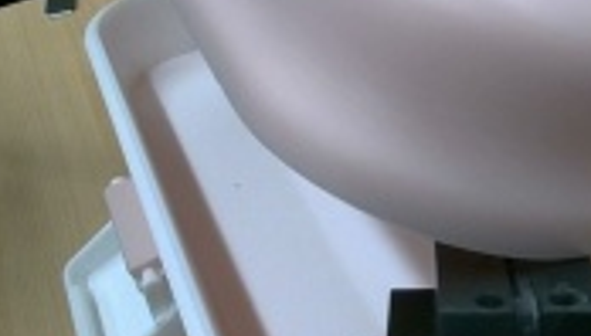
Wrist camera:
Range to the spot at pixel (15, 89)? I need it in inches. Somewhere near 19.6 inches.
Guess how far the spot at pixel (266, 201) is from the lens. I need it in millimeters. I'd estimate 218 millimeters.
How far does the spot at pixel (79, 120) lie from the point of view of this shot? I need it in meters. Looks like 0.457 meters.
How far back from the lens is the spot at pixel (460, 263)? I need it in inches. Roughly 3.4 inches from the viewpoint.
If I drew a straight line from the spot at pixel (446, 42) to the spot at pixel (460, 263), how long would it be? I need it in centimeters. ~2.9 centimeters
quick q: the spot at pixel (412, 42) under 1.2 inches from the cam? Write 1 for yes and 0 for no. 0
